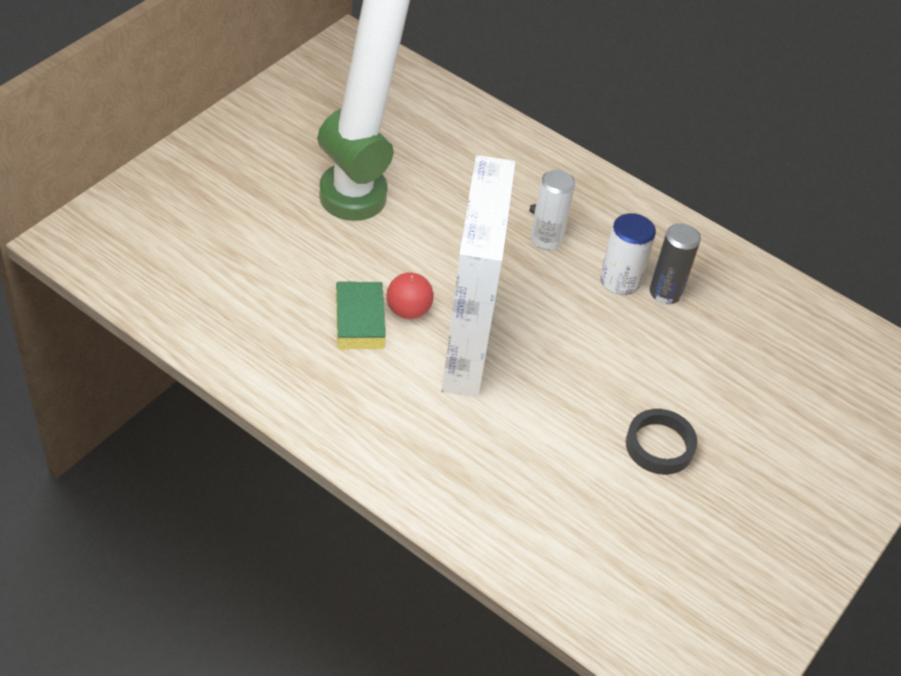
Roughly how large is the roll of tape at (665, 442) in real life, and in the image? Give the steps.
True span ≈ 9.7 cm
Opposite edges: (627, 430), (693, 452)
Apparent span = sqrt((693 - 627)^2 + (452 - 430)^2) = 70 px
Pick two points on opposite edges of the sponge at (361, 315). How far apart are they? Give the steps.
True span ≈ 7.1 cm
Opposite edges: (336, 315), (384, 315)
Apparent span = 384 - 336 = 48 px
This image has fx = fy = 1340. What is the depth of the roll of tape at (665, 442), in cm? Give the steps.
Distance = focal length * true span / apparent span = 1340 * 9.7 / 70 = 185.7 cm
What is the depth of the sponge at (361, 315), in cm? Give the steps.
Distance = focal length * true span / apparent span = 1340 * 7.1 / 48 = 198.2 cm
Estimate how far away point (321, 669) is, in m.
2.331
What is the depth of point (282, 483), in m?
2.569
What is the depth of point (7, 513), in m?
2.474
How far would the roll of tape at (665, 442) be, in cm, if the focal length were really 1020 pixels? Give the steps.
Distance = focal length * true span / apparent span = 1020 * 9.7 / 70 = 141.3 cm
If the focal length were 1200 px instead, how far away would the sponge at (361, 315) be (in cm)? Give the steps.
Distance = focal length * true span / apparent span = 1200 * 7.1 / 48 = 177.5 cm
